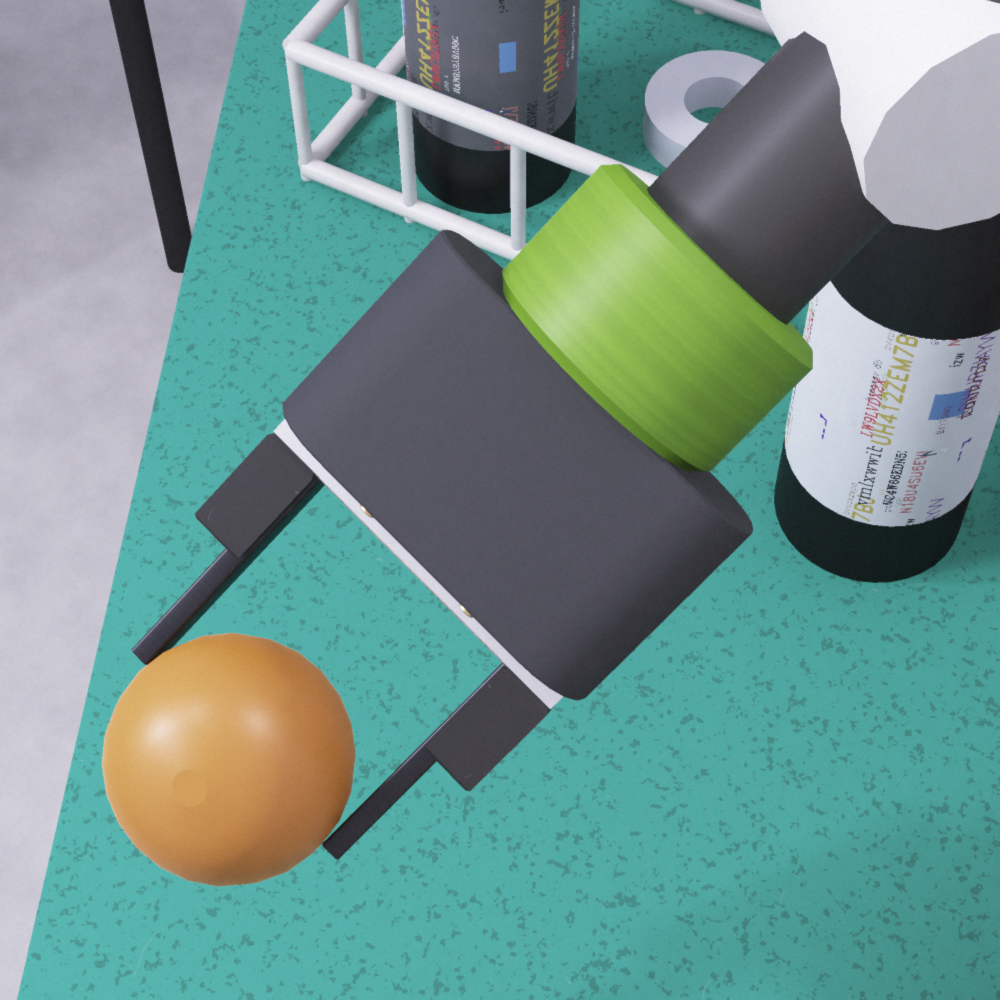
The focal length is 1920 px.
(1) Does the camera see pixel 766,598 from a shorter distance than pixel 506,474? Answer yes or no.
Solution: no
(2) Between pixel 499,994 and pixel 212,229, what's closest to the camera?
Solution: pixel 499,994
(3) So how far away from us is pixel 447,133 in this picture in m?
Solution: 0.844 meters
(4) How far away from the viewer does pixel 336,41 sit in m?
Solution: 0.945 meters
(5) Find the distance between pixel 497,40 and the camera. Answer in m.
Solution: 0.794 meters
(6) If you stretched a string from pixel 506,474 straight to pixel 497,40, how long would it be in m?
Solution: 0.387 meters
